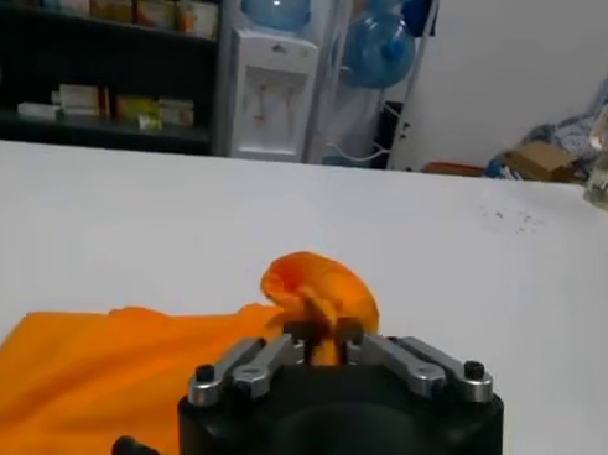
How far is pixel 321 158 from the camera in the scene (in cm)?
195.2

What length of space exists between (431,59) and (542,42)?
0.615m

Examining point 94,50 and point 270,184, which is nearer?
point 270,184

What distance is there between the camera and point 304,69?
1.532 m

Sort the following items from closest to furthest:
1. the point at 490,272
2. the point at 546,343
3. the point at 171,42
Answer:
the point at 546,343 < the point at 490,272 < the point at 171,42

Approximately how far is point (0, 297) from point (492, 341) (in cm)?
42.7

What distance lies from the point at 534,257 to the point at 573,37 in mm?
2157

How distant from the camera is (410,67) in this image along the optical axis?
62.20 inches

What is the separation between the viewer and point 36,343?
10.49 inches

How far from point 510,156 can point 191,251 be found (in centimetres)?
228.6

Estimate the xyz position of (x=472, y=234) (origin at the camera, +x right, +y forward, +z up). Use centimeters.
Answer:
(23.6, 56.7, -1.0)

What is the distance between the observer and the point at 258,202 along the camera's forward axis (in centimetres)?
54.2

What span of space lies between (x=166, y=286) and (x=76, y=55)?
168.4 cm

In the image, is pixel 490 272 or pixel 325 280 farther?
pixel 490 272

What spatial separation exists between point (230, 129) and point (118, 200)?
1.199m

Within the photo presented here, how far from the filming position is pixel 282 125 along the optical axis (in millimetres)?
1654

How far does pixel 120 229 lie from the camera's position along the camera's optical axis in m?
0.435

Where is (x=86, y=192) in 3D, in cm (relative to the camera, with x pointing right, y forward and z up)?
(-26.2, 48.9, 4.2)

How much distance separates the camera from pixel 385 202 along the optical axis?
2.014ft

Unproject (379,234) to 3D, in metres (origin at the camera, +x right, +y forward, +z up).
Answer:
(0.097, 0.521, -0.009)

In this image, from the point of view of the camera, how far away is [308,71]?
5.059ft

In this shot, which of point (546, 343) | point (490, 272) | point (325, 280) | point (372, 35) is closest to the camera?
point (325, 280)

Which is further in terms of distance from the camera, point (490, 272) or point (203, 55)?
point (203, 55)
